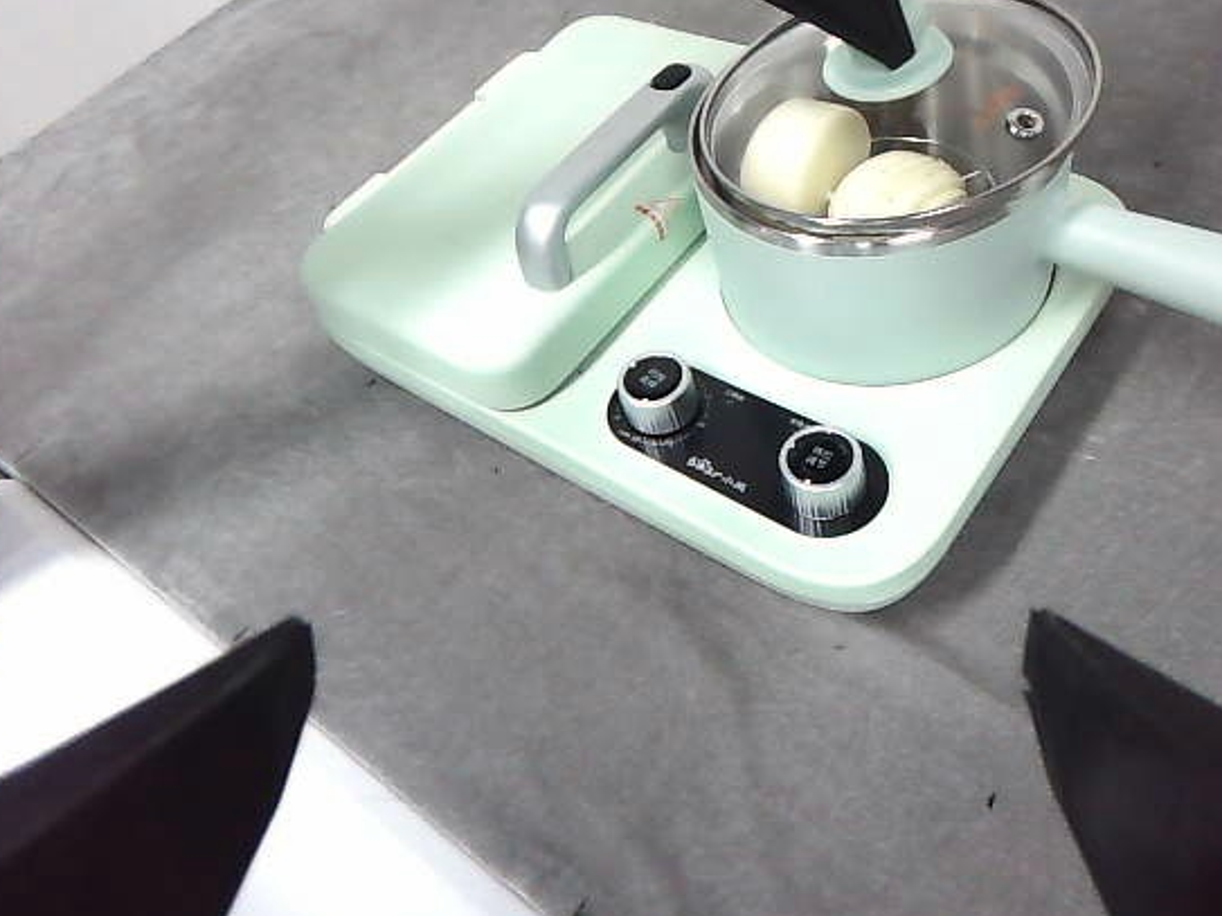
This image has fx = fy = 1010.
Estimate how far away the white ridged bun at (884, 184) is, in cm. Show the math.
True size ~ 5.3 cm
Opposite edges: (836, 187), (965, 181)
Apparent size = sqrt((965 - 836)**2 + (187 - 181)**2) = 129 px
Depth = focal length * true size / apparent size = 1010 * 5.3 / 129 = 41.5 cm
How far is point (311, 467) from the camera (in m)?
0.55
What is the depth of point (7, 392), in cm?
64.4
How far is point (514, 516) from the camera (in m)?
0.50
